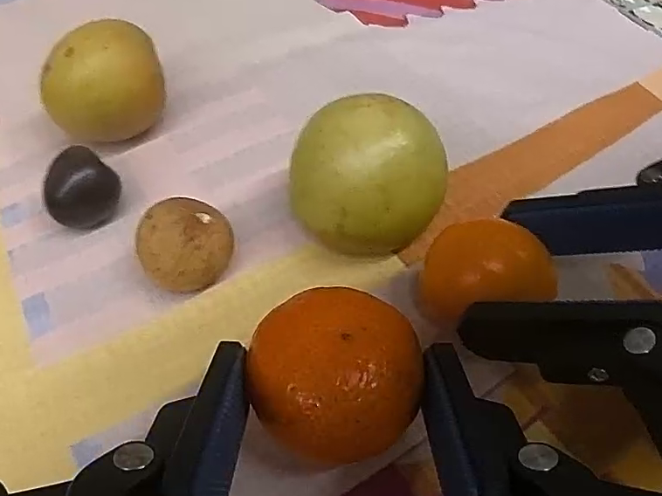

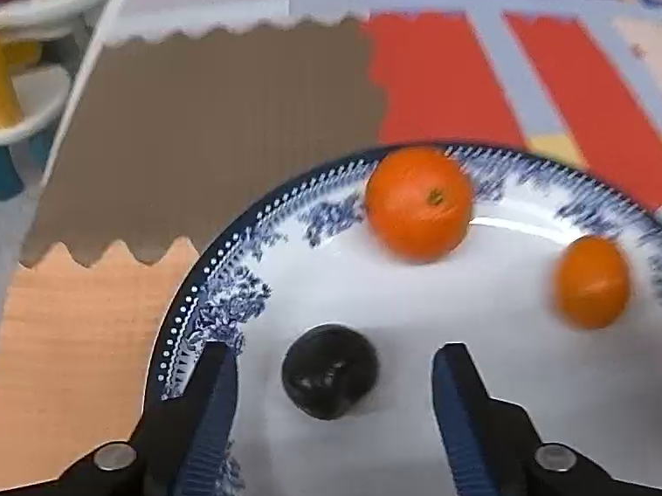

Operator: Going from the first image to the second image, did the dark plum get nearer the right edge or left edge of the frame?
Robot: right edge
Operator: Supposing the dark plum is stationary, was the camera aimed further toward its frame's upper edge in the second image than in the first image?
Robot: yes
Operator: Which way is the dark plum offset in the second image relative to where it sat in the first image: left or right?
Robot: right
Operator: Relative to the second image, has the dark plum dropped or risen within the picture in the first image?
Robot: risen
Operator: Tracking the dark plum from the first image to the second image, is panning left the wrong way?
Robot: yes
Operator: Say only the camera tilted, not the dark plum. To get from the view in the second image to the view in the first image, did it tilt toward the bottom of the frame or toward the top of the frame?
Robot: toward the bottom of the frame
